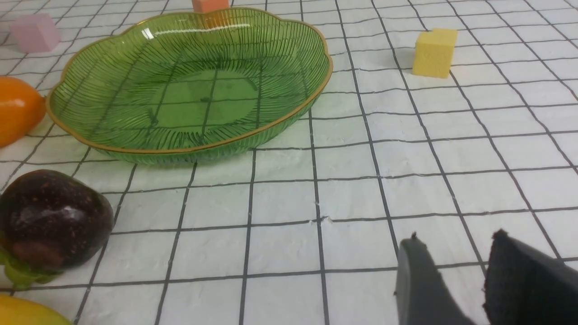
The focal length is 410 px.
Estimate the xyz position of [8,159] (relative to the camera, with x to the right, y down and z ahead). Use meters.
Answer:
(-0.245, -0.009, 0.348)

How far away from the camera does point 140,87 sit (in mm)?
420

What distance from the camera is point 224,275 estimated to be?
9.85 inches

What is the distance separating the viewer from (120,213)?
294 mm

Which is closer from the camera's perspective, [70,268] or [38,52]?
[70,268]

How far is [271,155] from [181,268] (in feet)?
0.384

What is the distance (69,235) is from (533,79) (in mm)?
405

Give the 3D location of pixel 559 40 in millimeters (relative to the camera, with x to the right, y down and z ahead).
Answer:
(283, -140, 444)

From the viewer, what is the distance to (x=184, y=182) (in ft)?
1.029

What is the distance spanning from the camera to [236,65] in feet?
1.460

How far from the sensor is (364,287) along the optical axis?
238 mm

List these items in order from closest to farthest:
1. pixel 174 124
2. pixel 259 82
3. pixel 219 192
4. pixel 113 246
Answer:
pixel 113 246
pixel 219 192
pixel 174 124
pixel 259 82

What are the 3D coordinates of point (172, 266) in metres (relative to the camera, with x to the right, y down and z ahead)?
(-0.078, 0.060, 0.258)

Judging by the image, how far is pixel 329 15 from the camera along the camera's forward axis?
532mm

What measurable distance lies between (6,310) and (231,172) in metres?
0.166

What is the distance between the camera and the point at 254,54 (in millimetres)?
451

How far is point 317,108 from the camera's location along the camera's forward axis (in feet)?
1.236

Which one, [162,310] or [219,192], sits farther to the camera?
[219,192]

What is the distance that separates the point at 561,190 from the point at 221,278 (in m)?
0.236

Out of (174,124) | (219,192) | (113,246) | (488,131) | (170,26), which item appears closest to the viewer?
(113,246)

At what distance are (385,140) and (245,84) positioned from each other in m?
0.161

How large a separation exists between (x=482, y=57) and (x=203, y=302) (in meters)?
0.366

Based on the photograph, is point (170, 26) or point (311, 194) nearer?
point (311, 194)
